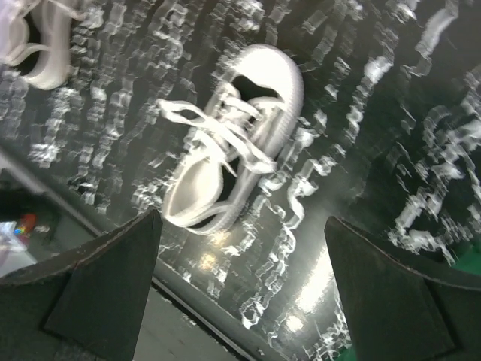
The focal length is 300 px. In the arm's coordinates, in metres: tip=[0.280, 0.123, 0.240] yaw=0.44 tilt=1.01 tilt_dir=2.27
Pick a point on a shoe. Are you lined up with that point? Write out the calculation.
Shoe: at (248, 120)
Spot straight below the gripper: (314, 215)
Offset right in the picture ≈ -0.064 m
Offset up in the picture ≈ 0.111 m
Picture right, in the arm's axes = (cos(yaw), sin(yaw)) = (cos(0.44), sin(0.44)) = (0.905, 0.426)
Picture up, in the arm's axes = (-sin(yaw), cos(yaw)) = (-0.426, 0.905)
Move = offset right × picture right + offset up × picture up = -0.064 × (0.905, 0.426) + 0.111 × (-0.426, 0.905) = (-0.105, 0.073) m
Target = tip + move = (0.280, 0.123) + (-0.105, 0.073) = (0.175, 0.196) m
Distance to move = √((-0.105)² + 0.073²) = 0.128 m
Lined up (within 0.02 m)? 0.128 ≥ 0.02, so no
